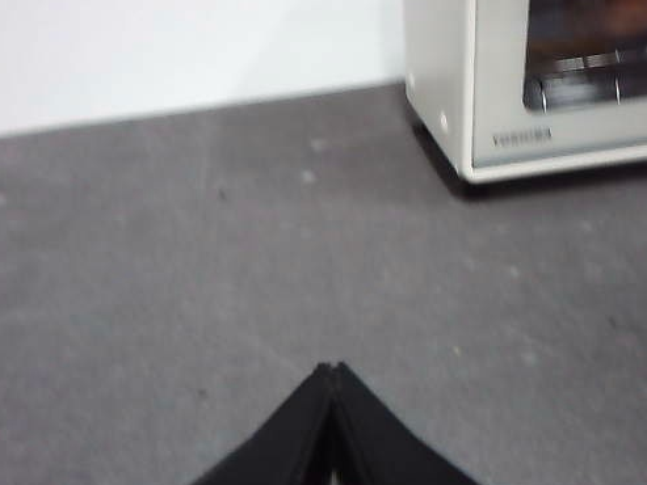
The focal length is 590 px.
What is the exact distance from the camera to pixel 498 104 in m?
0.400

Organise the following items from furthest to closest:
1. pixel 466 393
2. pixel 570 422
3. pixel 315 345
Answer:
1. pixel 315 345
2. pixel 466 393
3. pixel 570 422

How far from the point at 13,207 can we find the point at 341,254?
1.053 ft

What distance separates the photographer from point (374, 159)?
543 millimetres

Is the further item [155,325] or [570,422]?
[155,325]

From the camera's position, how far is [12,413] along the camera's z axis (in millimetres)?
308

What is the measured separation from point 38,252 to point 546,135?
1.257 ft

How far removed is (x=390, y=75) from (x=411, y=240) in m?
0.412

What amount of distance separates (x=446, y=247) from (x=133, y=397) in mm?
216

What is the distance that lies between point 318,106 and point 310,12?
11.8 centimetres

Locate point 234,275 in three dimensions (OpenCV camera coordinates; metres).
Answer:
(-0.060, 0.023, 0.399)

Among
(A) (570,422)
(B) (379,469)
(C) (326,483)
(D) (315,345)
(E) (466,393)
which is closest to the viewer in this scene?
(B) (379,469)

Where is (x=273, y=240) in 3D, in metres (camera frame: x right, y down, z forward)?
(-0.036, -0.001, 0.434)

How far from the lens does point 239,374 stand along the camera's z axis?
1.032 feet

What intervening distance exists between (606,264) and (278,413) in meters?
0.312

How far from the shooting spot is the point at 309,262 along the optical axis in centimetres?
40.3

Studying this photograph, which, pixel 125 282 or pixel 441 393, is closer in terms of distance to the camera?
pixel 441 393

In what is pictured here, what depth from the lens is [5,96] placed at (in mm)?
724

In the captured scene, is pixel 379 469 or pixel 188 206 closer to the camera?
pixel 379 469

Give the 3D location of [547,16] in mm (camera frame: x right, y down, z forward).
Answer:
(139, -140, 374)

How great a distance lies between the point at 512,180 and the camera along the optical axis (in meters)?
0.471

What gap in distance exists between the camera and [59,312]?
1.260 feet

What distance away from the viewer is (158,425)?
0.289 m
